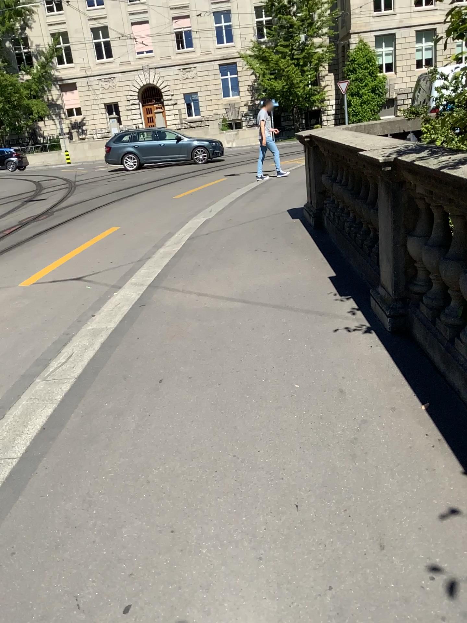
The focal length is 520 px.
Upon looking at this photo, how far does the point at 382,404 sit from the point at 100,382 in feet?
5.30

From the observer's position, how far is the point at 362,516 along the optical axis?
1.85m

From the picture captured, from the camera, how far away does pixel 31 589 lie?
176 centimetres

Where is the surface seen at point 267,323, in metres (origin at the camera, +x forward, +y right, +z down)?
(3.62, 0.23, 0.10)

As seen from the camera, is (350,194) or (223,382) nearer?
(223,382)

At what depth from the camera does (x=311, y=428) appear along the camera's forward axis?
2.39m

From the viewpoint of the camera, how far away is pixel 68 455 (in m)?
2.45

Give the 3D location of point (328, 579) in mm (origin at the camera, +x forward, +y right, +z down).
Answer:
(1624, 294, 844)

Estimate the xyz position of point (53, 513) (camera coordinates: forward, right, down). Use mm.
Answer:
(2092, -731, 823)

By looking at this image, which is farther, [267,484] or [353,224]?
[353,224]

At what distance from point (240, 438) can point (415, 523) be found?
867 millimetres

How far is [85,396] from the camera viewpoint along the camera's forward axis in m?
2.93

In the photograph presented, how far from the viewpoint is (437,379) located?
8.57 feet

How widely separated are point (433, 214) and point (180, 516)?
6.62 ft

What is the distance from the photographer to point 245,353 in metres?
3.22

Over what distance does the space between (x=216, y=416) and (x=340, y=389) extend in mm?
651

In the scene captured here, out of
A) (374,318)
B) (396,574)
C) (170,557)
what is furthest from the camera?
(374,318)

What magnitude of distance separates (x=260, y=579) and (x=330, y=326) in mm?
2023

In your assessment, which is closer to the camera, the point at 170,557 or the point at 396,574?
the point at 396,574

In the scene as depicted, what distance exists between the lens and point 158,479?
2195mm

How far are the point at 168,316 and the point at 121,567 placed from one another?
7.61 feet

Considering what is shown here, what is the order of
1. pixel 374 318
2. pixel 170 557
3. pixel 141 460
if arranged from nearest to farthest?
pixel 170 557
pixel 141 460
pixel 374 318

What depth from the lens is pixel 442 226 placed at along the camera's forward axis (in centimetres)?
278
